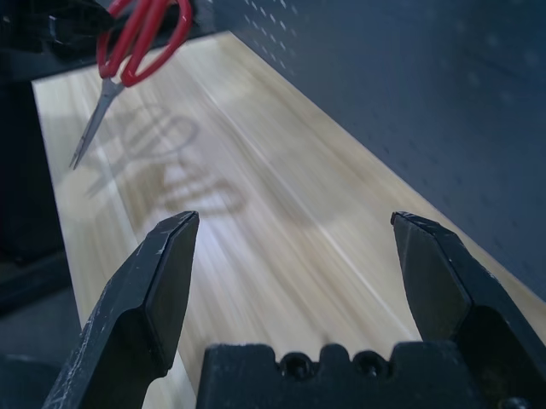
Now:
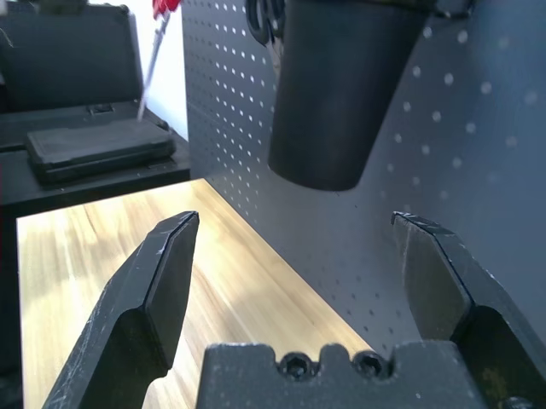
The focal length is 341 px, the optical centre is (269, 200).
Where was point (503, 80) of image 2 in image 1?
out of view
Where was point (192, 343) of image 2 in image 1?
[229, 200]
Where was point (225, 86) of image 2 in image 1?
out of view
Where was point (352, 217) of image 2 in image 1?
[423, 36]
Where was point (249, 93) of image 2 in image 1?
out of view
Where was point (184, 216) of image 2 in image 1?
on the gripper
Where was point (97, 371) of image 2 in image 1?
on the gripper
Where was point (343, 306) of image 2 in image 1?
[399, 159]
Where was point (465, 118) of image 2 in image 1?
out of view
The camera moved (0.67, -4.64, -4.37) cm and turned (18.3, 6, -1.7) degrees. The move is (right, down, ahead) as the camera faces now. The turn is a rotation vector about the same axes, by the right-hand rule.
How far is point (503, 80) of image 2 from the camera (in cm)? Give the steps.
Same point in image 1: out of view, so can't triangulate
Depth ≈ 19.2 cm
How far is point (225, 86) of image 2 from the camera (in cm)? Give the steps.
Same point in image 1: out of view, so can't triangulate
Depth ≈ 47.6 cm
